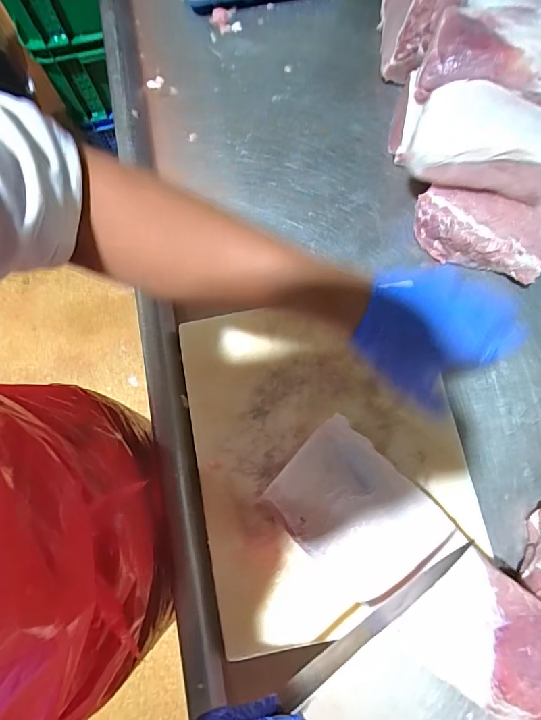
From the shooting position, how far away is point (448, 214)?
1.740ft

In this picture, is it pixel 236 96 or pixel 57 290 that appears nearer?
pixel 236 96

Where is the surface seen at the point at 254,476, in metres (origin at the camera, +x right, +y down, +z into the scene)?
(-0.018, 0.134, 0.507)

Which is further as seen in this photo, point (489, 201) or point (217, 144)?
point (217, 144)

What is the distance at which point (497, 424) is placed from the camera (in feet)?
1.751

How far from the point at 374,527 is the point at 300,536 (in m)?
0.087

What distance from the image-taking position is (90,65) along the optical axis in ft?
3.747

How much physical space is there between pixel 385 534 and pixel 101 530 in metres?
0.294

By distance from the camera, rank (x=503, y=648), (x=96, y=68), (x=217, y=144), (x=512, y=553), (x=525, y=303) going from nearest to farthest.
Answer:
(x=503, y=648) → (x=512, y=553) → (x=525, y=303) → (x=217, y=144) → (x=96, y=68)

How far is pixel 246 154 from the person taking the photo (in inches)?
24.30

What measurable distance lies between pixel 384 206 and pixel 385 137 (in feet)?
0.401

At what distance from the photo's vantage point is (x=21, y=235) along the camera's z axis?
24.1cm

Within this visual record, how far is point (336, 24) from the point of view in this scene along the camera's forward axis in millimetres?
686

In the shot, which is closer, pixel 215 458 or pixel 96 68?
pixel 215 458

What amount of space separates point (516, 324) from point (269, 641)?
487 mm

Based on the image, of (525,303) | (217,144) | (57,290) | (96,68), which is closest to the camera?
(525,303)

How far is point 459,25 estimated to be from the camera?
52.5cm

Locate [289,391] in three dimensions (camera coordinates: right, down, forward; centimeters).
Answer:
(2.3, 3.8, 52.2)

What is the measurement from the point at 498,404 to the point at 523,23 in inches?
19.14

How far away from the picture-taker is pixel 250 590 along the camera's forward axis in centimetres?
48.0

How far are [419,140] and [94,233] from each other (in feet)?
1.366

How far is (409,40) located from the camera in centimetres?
57.6

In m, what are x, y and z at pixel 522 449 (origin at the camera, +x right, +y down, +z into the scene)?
(0.312, 0.110, 0.529)
